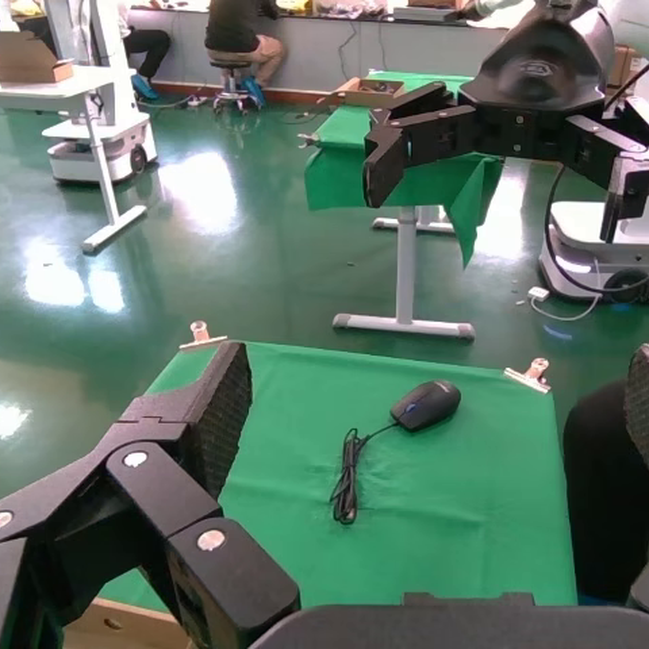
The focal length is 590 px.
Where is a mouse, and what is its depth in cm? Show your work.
Location: (427, 406)
Edges: (397, 419), (457, 389)
Apparent span = √((457 - 397)² + (419 - 389)²) = 67 px
Actual span ≈ 10.3 cm
Depth = focal length · actual span / apparent span = 590 · 10.3 / 67 = 90.7 cm
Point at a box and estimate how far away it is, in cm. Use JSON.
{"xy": [25, 64], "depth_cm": 239.7}
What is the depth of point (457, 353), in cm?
218.6
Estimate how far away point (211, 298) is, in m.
2.57
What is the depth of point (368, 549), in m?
0.68
